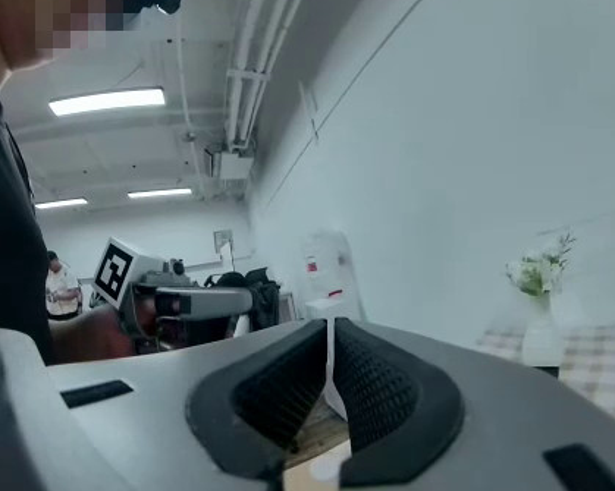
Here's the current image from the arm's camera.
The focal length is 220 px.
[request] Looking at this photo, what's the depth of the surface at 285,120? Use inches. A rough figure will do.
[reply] 86 inches
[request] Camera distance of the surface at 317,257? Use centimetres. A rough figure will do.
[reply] 146 centimetres
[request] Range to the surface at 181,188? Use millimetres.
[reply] 3740 millimetres
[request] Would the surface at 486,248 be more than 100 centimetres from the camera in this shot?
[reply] No
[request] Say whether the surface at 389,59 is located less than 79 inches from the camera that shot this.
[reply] Yes
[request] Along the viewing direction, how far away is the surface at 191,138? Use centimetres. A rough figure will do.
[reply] 228 centimetres
